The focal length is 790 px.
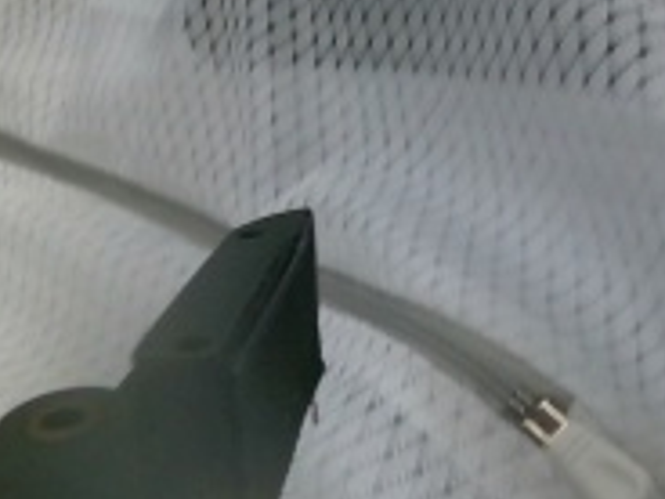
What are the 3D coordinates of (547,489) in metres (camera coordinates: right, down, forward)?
(0.042, 0.046, 0.149)

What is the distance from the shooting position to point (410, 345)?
0.18m

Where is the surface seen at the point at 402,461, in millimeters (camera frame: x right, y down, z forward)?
(15, 44, 165)

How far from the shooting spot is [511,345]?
16.6 centimetres

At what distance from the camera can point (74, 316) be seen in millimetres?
245

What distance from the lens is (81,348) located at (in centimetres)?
23.7

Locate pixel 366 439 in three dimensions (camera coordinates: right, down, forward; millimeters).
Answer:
(8, 41, 171)

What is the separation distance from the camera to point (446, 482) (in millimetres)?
159

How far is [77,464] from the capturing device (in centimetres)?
6.5

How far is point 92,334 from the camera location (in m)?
0.24

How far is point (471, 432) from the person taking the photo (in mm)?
162

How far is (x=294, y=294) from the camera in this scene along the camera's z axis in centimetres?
9.1
